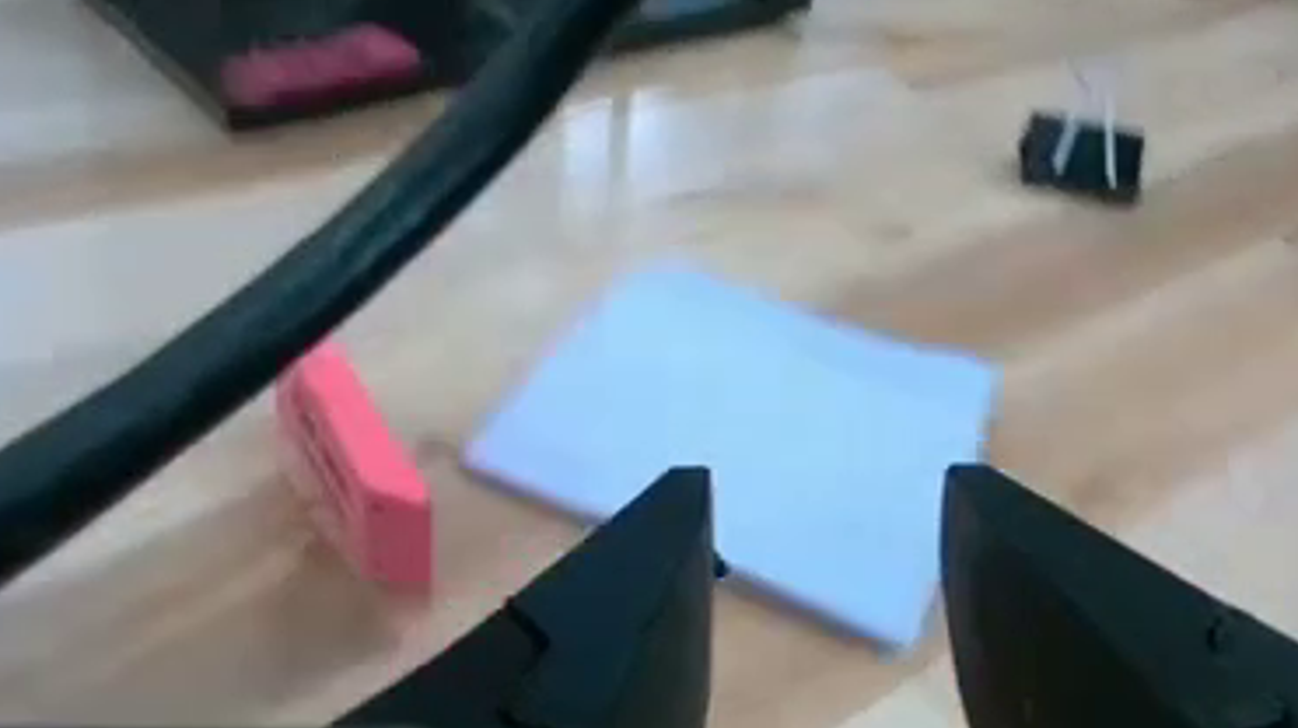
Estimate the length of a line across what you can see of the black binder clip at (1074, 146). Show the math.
Real size ≈ 3.4 cm
Edge pixels: (1023, 142), (1142, 152)
Apparent size = sqrt((1142 - 1023)^2 + (152 - 142)^2) = 119 px
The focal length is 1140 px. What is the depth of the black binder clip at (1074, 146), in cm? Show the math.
Distance from the camera = focal length * real size / apparent size = 1140 * 3.4 / 119 = 32.6 cm
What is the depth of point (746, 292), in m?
0.24
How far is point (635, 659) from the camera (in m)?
0.07
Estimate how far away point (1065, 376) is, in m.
0.24
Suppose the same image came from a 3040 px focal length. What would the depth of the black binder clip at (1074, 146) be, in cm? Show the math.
Distance from the camera = focal length * real size / apparent size = 3040 * 3.4 / 119 = 86.9 cm
